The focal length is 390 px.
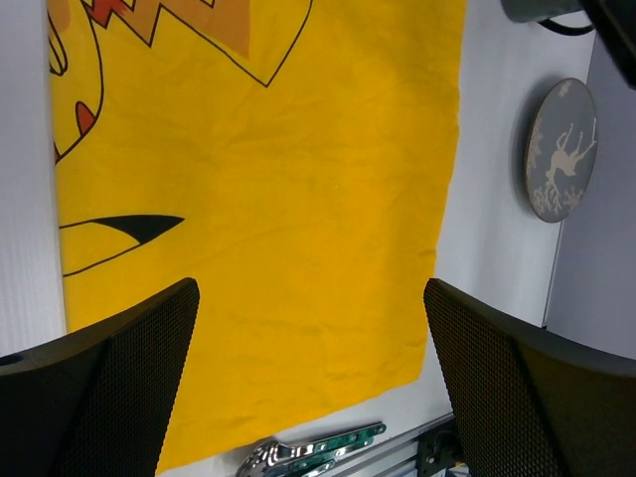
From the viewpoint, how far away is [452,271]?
1.666 ft

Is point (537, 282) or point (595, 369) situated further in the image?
point (537, 282)

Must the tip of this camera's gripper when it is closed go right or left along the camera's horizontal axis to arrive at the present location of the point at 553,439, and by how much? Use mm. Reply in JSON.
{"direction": "right", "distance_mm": 47}

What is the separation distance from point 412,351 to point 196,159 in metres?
0.349

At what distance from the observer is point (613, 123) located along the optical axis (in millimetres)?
663

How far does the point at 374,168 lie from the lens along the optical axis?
0.392 meters

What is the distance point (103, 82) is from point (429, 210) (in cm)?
34.1

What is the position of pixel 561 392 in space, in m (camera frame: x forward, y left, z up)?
(0.068, -0.043, -0.027)

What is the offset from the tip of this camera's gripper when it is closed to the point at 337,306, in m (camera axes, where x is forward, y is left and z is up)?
(0.253, -0.022, -0.050)

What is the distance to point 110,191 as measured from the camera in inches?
10.49

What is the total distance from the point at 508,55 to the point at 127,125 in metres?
0.465

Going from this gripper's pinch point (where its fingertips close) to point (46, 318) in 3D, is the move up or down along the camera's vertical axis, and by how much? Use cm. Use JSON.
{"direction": "down", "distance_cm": 3.4}

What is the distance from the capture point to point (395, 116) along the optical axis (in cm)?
39.2

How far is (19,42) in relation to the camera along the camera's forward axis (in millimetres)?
226

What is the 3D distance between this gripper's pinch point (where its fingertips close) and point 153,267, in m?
0.187

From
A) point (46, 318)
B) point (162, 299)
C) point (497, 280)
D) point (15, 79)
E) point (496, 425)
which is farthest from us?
point (497, 280)

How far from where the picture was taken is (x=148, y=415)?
10.6 centimetres

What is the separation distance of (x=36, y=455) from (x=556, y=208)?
26.97 inches

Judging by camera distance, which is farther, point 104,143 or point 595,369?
point 104,143

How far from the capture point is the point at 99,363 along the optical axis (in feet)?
0.268

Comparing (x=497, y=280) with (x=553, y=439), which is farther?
(x=497, y=280)

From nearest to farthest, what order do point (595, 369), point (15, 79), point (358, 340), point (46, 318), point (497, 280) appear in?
point (595, 369)
point (15, 79)
point (46, 318)
point (358, 340)
point (497, 280)

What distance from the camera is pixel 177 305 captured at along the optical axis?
5.01 inches

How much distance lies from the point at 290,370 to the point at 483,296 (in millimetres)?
324

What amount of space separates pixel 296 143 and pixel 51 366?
29.1 cm

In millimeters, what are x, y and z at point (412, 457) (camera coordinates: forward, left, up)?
(538, -130, -301)

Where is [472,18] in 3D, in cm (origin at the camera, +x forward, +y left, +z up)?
(44.1, -17.5, 25.4)
